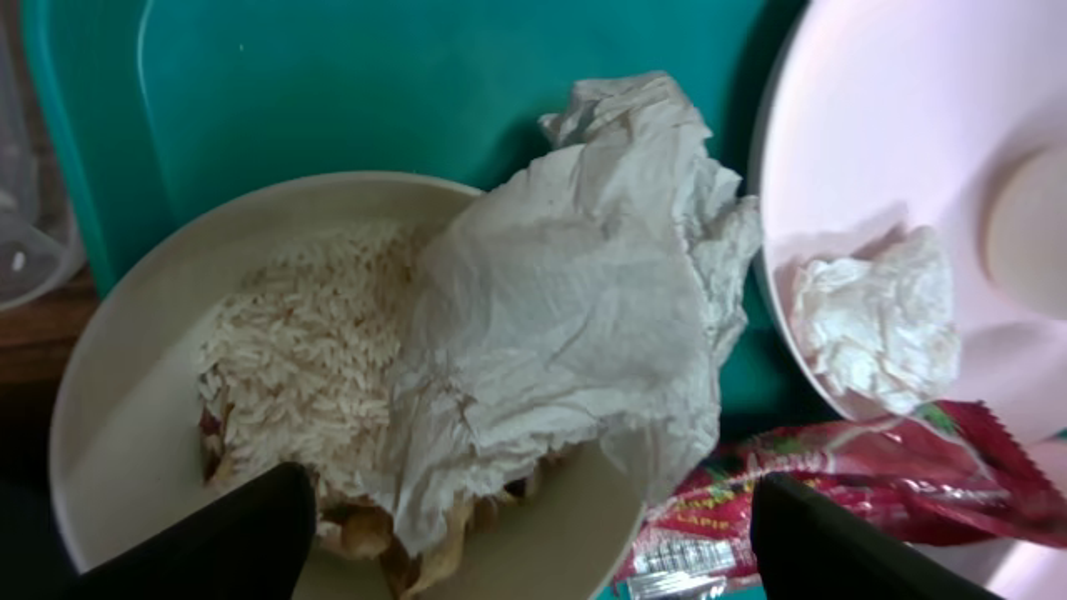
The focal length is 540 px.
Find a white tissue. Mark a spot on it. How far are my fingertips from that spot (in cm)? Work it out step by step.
Where the fingertips would meet: at (531, 493), depth ≈ 9.5 cm
White tissue: at (876, 335), depth ≈ 16.4 cm
Ahead = object depth − fingertip depth = 16.4 − 9.5 = 6.9 cm
Right of the fingertips ≈ 10.4 cm
Down from the fingertips ≈ -2.3 cm
Total distance = √(ahead² + right² + down²) = √(6.9² + 10.4² + (-2.3)²) = 12.7 cm
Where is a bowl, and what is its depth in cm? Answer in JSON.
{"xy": [124, 460], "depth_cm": 11.1}
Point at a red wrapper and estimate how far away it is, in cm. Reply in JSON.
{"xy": [931, 474], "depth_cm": 15.3}
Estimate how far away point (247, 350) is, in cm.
12.9
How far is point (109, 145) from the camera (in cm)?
12.0
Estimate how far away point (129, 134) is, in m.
0.124
